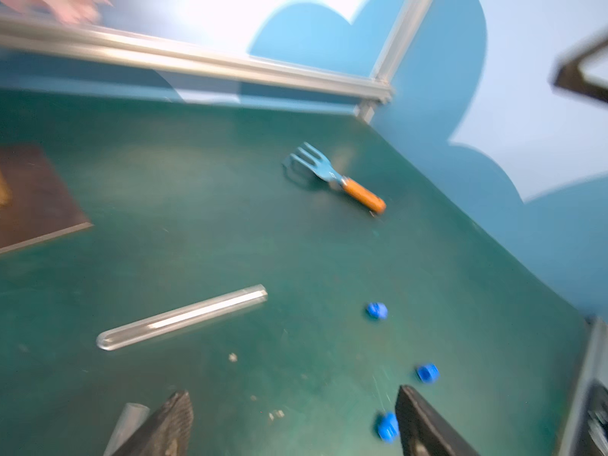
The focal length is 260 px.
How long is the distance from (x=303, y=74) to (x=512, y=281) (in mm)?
539

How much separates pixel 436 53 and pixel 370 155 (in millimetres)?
258

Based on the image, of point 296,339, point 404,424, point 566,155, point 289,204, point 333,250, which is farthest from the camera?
point 566,155

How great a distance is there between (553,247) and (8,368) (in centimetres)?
78.6

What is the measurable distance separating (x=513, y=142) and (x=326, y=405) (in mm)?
593

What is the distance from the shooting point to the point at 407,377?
273 millimetres

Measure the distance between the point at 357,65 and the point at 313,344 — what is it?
2.045 ft

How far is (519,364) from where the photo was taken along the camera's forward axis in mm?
350

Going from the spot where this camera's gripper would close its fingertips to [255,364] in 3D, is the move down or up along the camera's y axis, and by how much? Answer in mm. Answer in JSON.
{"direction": "down", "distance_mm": 60}

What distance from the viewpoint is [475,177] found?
1.955 ft

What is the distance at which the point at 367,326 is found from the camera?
0.976 ft

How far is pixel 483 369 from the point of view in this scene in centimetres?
32.1

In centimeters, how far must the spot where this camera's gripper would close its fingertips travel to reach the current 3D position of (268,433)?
14.6

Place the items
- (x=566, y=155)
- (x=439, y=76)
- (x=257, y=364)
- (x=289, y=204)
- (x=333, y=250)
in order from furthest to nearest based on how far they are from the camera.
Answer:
1. (x=439, y=76)
2. (x=566, y=155)
3. (x=289, y=204)
4. (x=333, y=250)
5. (x=257, y=364)

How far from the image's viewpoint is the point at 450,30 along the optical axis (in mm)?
591

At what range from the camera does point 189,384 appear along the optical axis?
197 millimetres

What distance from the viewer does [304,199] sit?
1.340 feet

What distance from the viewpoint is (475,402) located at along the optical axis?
0.937 feet

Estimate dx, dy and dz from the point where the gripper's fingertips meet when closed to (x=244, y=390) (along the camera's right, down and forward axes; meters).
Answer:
(-0.048, 0.073, 0.118)

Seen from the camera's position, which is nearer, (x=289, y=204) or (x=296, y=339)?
(x=296, y=339)

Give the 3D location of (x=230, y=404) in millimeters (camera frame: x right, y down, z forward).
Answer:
(-61, 136, 198)

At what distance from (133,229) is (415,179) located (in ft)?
1.85

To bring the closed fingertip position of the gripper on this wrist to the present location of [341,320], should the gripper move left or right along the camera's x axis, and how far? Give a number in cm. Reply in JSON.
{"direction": "right", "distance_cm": 4.7}

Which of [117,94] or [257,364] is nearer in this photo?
[257,364]

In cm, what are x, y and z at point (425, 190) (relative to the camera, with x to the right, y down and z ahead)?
(26.8, -7.5, 58.8)

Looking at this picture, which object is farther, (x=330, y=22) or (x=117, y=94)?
(x=330, y=22)

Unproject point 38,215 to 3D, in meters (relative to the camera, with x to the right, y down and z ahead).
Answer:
(-0.256, -0.011, 0.237)
